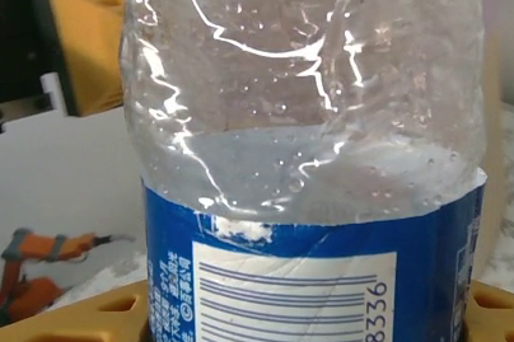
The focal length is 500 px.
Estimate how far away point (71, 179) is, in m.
0.74
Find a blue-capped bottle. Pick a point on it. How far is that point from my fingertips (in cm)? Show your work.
Where the fingertips would meet: at (304, 303), depth ≈ 9.4 cm
Blue-capped bottle: at (304, 38), depth ≈ 5.8 cm
Forward = object depth − fingertip depth = 5.8 − 9.4 = -3.6 cm
Right of the fingertips ≈ 0.0 cm
Down from the fingertips ≈ -4.4 cm
Straight-line distance = √(forward² + right² + down²) = √((-3.6)² + 0.0² + (-4.4)²) = 5.7 cm
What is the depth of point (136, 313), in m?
0.08
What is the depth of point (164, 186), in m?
0.06
